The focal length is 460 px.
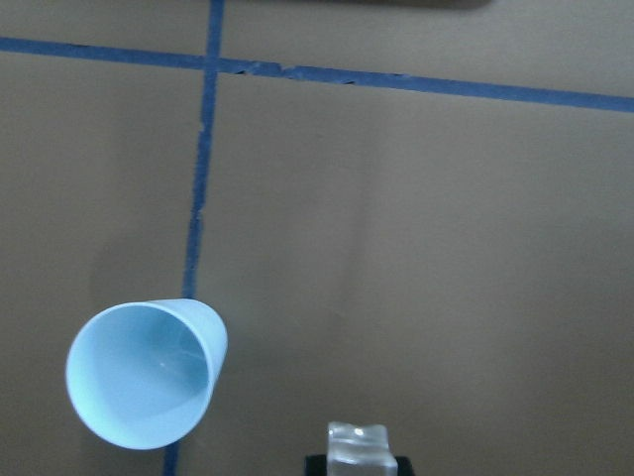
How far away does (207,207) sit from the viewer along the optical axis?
0.319 meters

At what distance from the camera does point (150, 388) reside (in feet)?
0.944

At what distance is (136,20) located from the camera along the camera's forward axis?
32.0cm

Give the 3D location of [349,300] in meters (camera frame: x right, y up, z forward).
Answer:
(0.021, -0.045, 0.317)

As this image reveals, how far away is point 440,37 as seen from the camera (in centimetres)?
31.3

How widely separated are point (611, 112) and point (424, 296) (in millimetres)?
178

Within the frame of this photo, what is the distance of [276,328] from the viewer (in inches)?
12.54

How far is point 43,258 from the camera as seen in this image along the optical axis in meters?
0.324

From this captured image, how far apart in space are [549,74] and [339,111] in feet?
0.475

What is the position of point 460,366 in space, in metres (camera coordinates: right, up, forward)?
(0.097, -0.089, 0.315)

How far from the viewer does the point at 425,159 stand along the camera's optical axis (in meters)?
0.314

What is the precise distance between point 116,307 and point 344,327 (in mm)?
148

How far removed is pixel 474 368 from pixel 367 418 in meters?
0.081

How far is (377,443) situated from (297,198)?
0.190 m

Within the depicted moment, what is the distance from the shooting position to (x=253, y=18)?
0.317 metres

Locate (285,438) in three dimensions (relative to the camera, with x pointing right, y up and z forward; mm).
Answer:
(-23, -141, 319)

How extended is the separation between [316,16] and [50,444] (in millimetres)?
355

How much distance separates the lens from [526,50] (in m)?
0.311
